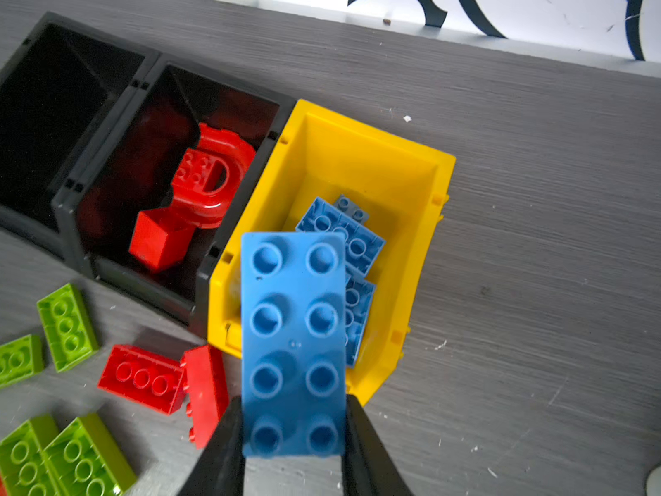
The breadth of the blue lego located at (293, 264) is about 3.0 cm.
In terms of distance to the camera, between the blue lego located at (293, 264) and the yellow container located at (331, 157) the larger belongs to the yellow container.
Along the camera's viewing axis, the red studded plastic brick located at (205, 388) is 20.7 cm out.
